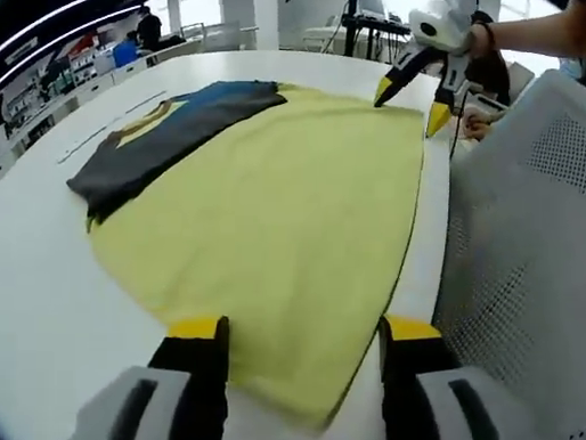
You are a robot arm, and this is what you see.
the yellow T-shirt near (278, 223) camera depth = 16.9 cm.
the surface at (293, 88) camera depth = 35.1 cm.
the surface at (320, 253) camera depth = 15.3 cm.
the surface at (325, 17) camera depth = 326.1 cm.
